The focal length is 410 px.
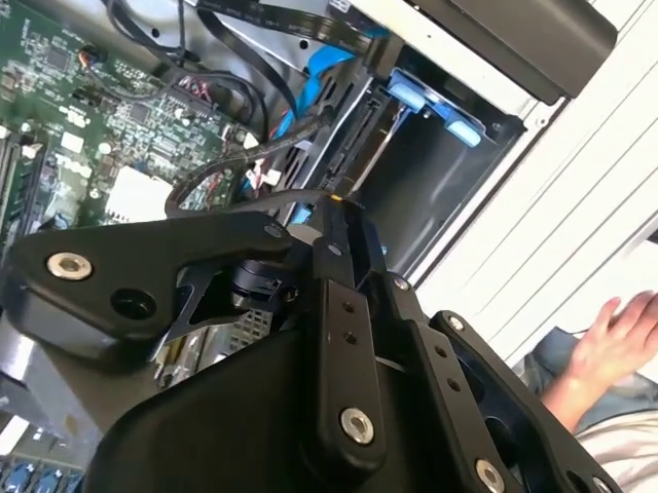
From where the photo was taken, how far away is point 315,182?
0.200 m

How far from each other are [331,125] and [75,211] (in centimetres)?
24.8

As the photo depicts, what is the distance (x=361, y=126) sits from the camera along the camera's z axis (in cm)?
18.9

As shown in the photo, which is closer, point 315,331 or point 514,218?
point 315,331

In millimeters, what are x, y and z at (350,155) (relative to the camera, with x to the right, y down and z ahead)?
(11, -42, 193)

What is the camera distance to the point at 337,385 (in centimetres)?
7.1

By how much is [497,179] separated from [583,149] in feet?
0.756

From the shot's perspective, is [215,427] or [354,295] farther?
[354,295]

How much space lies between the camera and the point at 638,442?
0.711 metres

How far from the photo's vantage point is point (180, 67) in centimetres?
27.9

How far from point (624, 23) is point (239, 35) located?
293 millimetres

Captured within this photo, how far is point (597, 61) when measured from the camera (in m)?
0.159

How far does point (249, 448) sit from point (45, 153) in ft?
1.095

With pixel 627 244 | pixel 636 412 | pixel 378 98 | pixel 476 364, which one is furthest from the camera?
pixel 636 412

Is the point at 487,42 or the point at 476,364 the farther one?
the point at 487,42

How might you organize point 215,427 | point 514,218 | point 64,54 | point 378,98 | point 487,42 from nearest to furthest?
point 215,427 < point 487,42 < point 378,98 < point 64,54 < point 514,218

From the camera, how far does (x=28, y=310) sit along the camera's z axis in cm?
6.3

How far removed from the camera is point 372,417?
0.069m

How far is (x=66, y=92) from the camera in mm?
288

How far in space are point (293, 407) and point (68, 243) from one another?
0.050 meters

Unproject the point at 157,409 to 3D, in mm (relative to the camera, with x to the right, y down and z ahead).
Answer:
(-25, 25, 60)

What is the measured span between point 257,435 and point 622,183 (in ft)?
1.414

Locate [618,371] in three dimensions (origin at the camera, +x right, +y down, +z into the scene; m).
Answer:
(0.442, 0.192, 0.612)
